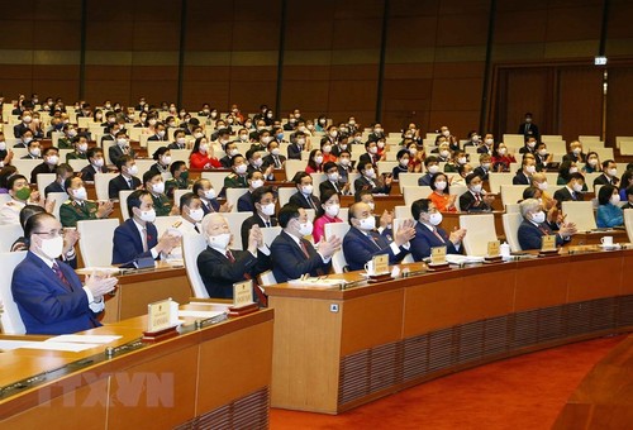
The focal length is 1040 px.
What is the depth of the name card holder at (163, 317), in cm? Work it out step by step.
Edge pixels: (161, 300), (161, 340)
Actual size: about 15.1 cm
Apparent size = 340 - 300 = 40 px
Distance from the camera = focal length * actual size / apparent size = 1040 * 15.1 / 40 = 392.6 cm
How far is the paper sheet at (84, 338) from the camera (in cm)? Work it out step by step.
Edge pixels: (50, 338), (119, 339)
Actual size: about 26.3 cm
Apparent size = sqrt((119 - 50)^2 + (339 - 338)^2) = 69 px
Distance from the camera = focal length * actual size / apparent size = 1040 * 26.3 / 69 = 396.4 cm
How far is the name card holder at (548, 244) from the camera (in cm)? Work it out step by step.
Edge pixels: (548, 234), (548, 256)
Actual size: about 15.9 cm
Apparent size = 256 - 234 = 22 px
Distance from the camera = focal length * actual size / apparent size = 1040 * 15.9 / 22 = 751.6 cm
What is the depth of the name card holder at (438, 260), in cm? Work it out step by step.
Edge pixels: (438, 246), (438, 271)
Actual size: about 15.3 cm
Apparent size = 271 - 246 = 25 px
Distance from the camera = focal length * actual size / apparent size = 1040 * 15.3 / 25 = 636.5 cm
